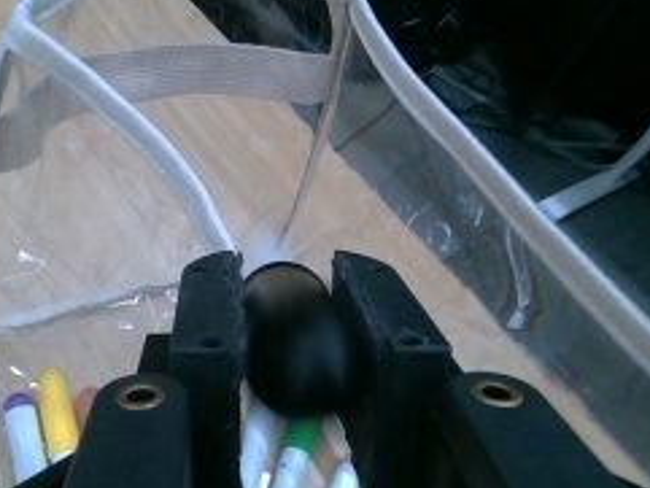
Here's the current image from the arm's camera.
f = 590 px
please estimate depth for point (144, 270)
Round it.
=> Roughly 0.36 m from the viewpoint.
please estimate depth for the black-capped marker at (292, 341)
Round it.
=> Roughly 0.09 m from the viewpoint.
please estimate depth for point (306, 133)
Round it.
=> Roughly 0.51 m from the viewpoint.
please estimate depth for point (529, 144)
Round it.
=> Roughly 1.94 m from the viewpoint.
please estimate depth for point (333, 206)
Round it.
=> Roughly 0.46 m from the viewpoint.
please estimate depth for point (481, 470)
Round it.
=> Roughly 0.06 m from the viewpoint.
